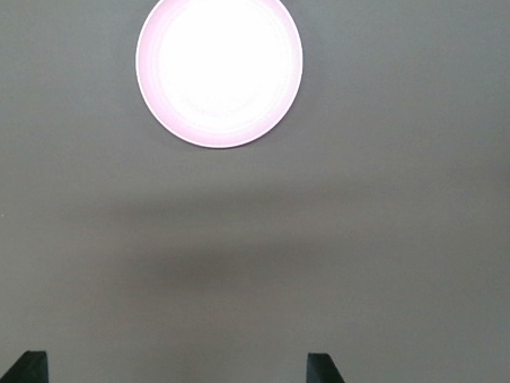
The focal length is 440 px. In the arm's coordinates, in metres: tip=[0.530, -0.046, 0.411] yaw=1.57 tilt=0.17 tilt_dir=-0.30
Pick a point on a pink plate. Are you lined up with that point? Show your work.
Pink plate: at (219, 55)
Where the gripper would land: (214, 166)
Error right in the image ≈ 0.008 m
Error up in the image ≈ 0.136 m
Image right, in the arm's axes = (cos(yaw), sin(yaw)) = (cos(1.57), sin(1.57)) = (0.001, 1.000)
Image up, in the arm's axes = (-sin(yaw), cos(yaw)) = (-1.000, 0.001)
Move = error right · image right + error up · image up = 0.008 · (0.001, 1.000) + 0.136 · (-1.000, 0.001) = (-0.136, 0.008) m
New position = tip + move = (0.530, -0.046) + (-0.136, 0.008) = (0.394, -0.038) m
Distance to move = √((-0.136)² + 0.008²) = 0.136 m
Lined up (within 0.02 m)? 0.136 ≥ 0.02, so no
